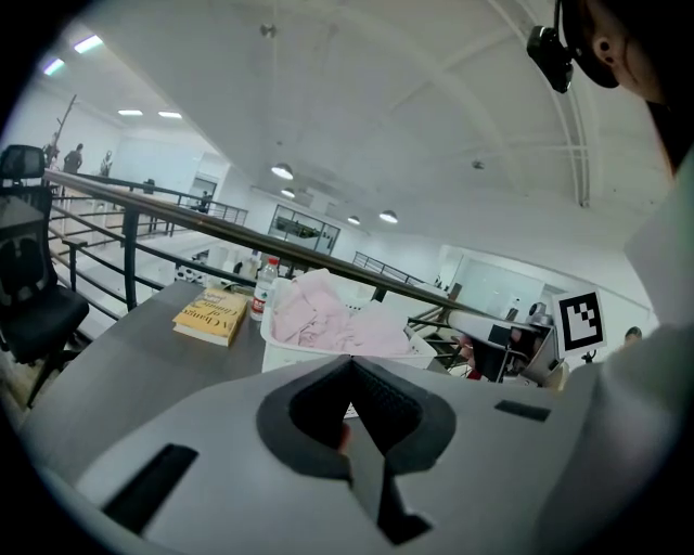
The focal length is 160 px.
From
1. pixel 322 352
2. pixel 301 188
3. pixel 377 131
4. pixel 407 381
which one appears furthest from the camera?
pixel 301 188

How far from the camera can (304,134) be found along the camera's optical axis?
117.27 inches

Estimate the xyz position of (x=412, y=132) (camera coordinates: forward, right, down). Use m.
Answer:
(2.308, 1.151, -2.622)

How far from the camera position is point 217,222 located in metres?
0.561

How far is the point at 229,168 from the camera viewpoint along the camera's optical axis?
345.1 cm

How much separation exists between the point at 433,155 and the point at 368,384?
3.897 m

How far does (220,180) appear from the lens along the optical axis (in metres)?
3.452

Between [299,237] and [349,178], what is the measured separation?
308.9 cm

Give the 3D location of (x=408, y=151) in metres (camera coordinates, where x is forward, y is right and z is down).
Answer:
(2.782, 1.209, -2.577)

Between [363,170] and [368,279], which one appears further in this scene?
[363,170]

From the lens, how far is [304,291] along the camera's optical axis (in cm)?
38.6

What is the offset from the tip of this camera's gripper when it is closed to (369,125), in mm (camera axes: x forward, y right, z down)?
(2333, 367, -2927)

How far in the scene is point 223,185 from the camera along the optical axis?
3.613m

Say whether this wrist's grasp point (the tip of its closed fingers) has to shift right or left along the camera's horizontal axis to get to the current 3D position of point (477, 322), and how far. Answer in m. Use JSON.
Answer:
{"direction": "right", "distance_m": 0.135}

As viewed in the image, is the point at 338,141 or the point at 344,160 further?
the point at 344,160

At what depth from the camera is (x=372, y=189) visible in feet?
15.010

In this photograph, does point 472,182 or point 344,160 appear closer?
point 472,182

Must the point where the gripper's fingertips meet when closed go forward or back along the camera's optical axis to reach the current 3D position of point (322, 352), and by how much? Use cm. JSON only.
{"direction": "forward", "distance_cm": 9.4}

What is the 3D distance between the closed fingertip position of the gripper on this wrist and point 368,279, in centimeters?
77.1

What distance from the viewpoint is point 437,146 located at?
236.8cm

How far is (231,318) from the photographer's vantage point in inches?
16.67

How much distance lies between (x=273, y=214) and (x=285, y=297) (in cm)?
662.1

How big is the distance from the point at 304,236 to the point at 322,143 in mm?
3695

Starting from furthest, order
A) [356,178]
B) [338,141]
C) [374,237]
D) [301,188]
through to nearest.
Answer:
[374,237]
[301,188]
[356,178]
[338,141]

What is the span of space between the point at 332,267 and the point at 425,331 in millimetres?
3258

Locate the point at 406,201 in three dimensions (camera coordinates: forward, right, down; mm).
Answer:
(4453, 1675, -2226)

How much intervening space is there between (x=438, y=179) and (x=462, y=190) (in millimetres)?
628
